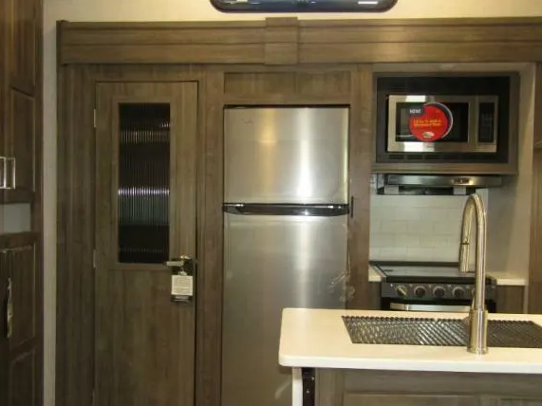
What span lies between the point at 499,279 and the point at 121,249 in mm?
2039

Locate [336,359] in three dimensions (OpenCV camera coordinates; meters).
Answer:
(0.17, 0.42, 1.35)

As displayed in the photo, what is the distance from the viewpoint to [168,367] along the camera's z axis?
2721 millimetres

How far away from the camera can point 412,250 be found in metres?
3.32

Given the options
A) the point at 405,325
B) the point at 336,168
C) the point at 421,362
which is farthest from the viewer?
the point at 336,168

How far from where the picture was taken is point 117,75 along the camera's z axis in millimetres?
2756

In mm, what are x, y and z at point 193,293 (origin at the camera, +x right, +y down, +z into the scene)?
(-412, 481, 2699)

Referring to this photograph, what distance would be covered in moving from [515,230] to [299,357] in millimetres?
2042

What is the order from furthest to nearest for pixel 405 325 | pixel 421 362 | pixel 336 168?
pixel 336 168 > pixel 405 325 > pixel 421 362

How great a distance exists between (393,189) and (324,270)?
2.74 feet

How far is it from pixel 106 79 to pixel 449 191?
2145mm

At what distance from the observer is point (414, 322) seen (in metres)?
1.80

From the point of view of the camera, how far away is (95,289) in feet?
9.01

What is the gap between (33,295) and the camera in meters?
2.67

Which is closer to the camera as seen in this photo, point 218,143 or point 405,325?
point 405,325

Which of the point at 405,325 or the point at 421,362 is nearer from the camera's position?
the point at 421,362

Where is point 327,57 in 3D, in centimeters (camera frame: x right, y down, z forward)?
(29, -75, 267)

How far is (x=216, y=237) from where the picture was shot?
2701 mm

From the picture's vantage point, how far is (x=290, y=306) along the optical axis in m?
2.70

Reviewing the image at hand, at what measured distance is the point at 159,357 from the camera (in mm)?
2722

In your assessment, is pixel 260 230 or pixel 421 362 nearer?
pixel 421 362

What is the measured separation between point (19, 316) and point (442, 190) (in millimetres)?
2514

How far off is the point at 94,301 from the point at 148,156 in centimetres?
83
